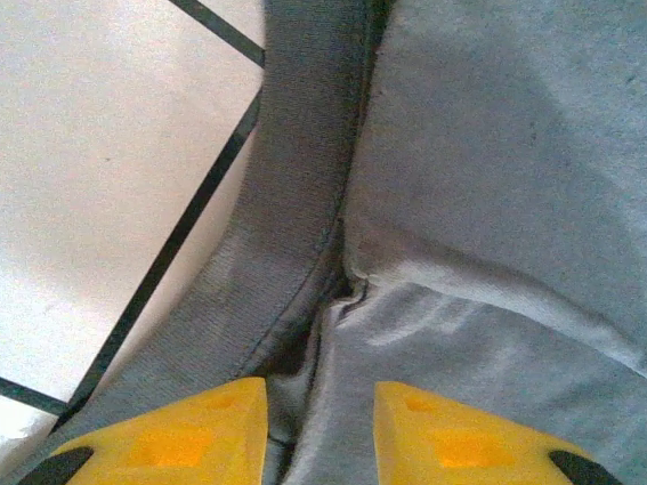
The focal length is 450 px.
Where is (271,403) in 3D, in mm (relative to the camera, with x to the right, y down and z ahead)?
(-14, 42, 119)

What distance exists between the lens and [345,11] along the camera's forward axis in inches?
4.41

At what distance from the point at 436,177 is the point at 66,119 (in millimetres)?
92

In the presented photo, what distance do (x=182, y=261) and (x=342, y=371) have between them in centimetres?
5.3

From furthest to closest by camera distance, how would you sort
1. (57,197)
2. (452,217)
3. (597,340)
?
(597,340) > (452,217) > (57,197)

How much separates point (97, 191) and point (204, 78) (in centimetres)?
3.7

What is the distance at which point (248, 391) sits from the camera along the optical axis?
0.083m

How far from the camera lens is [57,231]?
102 millimetres

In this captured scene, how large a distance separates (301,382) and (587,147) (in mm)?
111

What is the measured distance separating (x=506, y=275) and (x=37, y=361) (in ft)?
0.417

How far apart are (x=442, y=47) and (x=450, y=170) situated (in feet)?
0.105

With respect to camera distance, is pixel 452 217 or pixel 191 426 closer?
pixel 191 426

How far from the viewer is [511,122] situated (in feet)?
0.420

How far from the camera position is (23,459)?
0.358 ft

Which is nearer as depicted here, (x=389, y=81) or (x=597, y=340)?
(x=389, y=81)

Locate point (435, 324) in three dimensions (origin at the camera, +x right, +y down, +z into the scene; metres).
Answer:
(0.032, 0.024, 0.132)

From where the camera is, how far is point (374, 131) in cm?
11.3

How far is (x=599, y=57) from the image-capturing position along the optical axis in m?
0.131

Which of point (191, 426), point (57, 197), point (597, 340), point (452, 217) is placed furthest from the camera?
point (597, 340)

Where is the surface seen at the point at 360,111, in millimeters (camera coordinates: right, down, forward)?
(9, -34, 117)

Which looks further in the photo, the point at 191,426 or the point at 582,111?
the point at 582,111

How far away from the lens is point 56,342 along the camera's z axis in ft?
0.350

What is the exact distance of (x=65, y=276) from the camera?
10.5 cm
